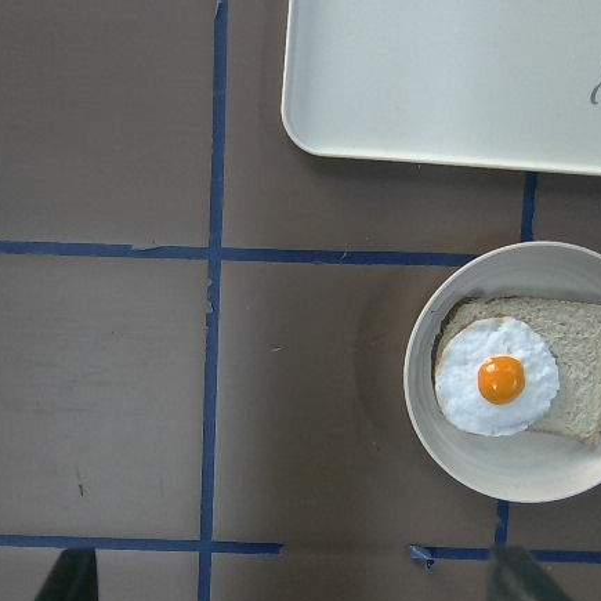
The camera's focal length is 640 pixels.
1. What lateral offset do the fingertips have to make up to be aligned with the bread in centimetres? Round it. Format: JSON Positive means right.
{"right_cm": 25}
2. Tool tip moves 20 centimeters along its heading. Still short of the bread afterwards? Format: JSON
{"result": true}
3. To have my jaws aim straight at the bread, which way in my camera view: up or down? Format: JSON
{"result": "up"}
